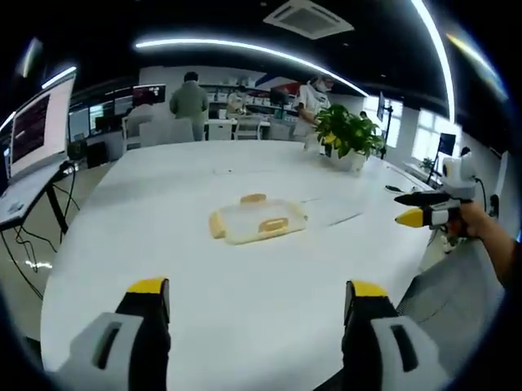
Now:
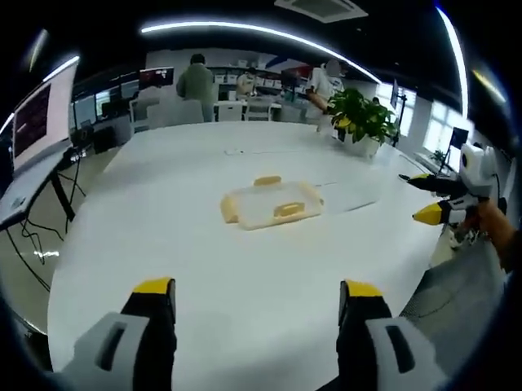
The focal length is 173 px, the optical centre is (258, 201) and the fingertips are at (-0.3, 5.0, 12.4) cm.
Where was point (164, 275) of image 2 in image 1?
[158, 276]
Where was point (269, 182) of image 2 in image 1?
[255, 200]
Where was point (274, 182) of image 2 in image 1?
[260, 200]
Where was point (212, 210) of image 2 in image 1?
[200, 226]
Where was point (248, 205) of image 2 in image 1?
[235, 222]
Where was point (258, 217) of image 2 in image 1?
[245, 233]
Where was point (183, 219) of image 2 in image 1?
[173, 234]
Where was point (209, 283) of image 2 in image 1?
[199, 292]
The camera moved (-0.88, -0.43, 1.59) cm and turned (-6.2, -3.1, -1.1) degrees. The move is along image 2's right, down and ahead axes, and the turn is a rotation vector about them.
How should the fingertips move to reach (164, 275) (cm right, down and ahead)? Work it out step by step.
In image 1: (158, 276)
Lens distortion: too large to triangulate
Depth ≈ 18.9 cm
Right of the camera ≈ -12.5 cm
Down from the camera ≈ 9.8 cm
From the fingertips = (right, down, depth) - fingertips = (-12.5, 9.8, 18.9) - (-0.3, 5.0, 12.4) = (-12.2, 4.8, 6.5) cm
Is that point where the fingertips would close? no
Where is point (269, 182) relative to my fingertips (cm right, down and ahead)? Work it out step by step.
In image 1: (255, 200)
Lens distortion: small
Without the rotation = (255, 200) rotated by (6.2, 3.1, 1.1) degrees = (265, 181)
Shift in x = 265 - 269 = -4 px, too small to triangulate
Depth ≈ 35.9 cm
Right of the camera = (x - centre x) * depth / focal length = (269 - 258) * 35.9 / 173 = 2.3 cm
Down from the camera = (y - centre y) * depth / focal length = (182 - 201) * 35.9 / 173 = -3.9 cm
From the fingertips = (right, down, depth) - fingertips = (2.3, -3.9, 35.9) - (-0.3, 5.0, 12.4) = (2.6, -8.9, 23.5) cm
Is that point where the fingertips would close? no
